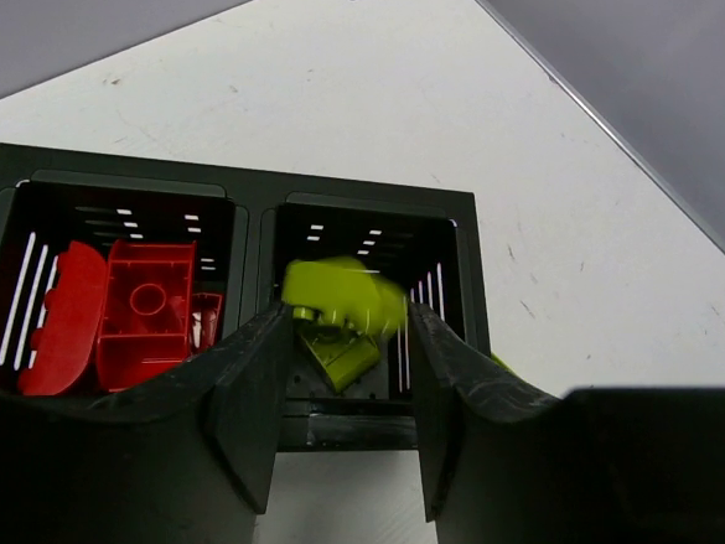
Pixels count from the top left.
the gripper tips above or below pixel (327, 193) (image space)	below
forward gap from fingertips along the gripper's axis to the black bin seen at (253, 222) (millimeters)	47
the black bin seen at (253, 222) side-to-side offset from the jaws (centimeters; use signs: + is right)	-3.8
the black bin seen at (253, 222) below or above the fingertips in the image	above
